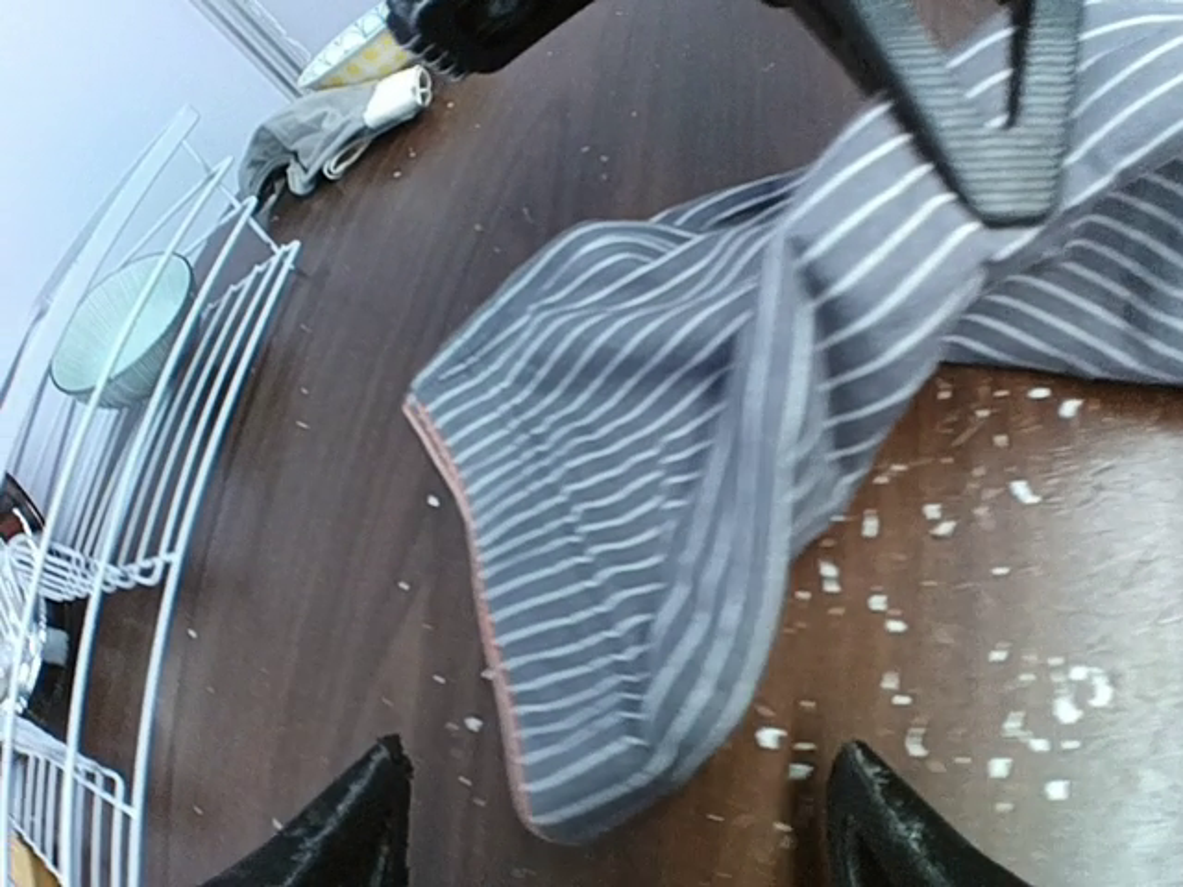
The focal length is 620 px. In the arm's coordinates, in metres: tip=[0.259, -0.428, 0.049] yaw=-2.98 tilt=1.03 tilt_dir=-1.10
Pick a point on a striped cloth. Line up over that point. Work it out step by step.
Striped cloth: pixel (679, 388)
Going straight down, the gripper lands at: (648, 779)
Error right in the image ≈ 0.006 m
Error up in the image ≈ 0.092 m
Image right, in the arm's axes = (cos(yaw), sin(yaw)) = (cos(-2.98), sin(-2.98)) = (-0.987, -0.161)
Image up, in the arm's axes = (-sin(yaw), cos(yaw)) = (0.161, -0.987)
Move = error right · image right + error up · image up = 0.006 · (-0.987, -0.161) + 0.092 · (0.161, -0.987) = (0.009, -0.092) m
Target = tip + move = (0.259, -0.428) + (0.009, -0.092) = (0.268, -0.520) m
Distance to move = √(0.009² + (-0.092)²) = 0.092 m
Already lined up (within 0.02 m)? 0.092 ≥ 0.02, so no
